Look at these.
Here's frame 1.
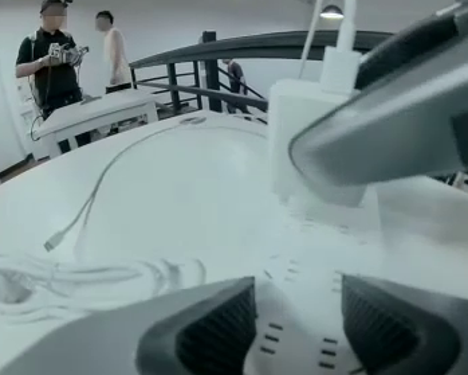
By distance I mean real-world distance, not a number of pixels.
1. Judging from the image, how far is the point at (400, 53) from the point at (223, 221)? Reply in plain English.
7.6 inches
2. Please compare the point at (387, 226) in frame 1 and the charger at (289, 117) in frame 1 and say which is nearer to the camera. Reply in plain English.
That would be the charger at (289, 117) in frame 1.
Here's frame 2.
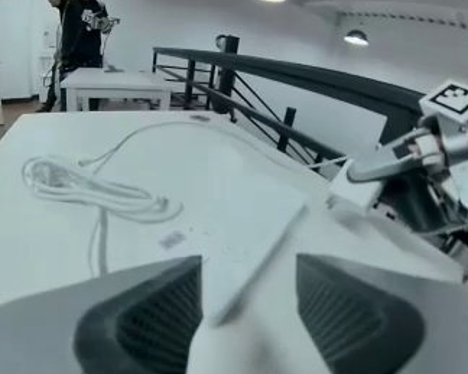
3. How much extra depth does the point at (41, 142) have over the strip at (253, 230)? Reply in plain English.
Approximately 2.8 inches.
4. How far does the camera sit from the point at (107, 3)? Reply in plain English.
90.8 inches.
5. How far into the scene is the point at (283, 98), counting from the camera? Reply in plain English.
That's 161.0 inches.
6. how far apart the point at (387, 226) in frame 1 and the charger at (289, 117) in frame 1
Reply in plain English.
About 6.5 inches, straight-line.
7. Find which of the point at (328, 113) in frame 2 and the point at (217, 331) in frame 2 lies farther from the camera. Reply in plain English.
That would be the point at (328, 113) in frame 2.
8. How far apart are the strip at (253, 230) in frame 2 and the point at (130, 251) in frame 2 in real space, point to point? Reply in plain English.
Estimated: 5.6 inches.
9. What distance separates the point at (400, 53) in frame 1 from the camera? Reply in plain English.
About 2.6 inches.
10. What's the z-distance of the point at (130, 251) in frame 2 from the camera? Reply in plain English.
I'd estimate 8.2 inches.
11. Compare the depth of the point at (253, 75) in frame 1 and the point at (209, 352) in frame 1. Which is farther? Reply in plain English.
The point at (253, 75) in frame 1 is deeper.
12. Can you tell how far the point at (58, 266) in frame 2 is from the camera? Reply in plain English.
Its depth is about 6.7 inches.
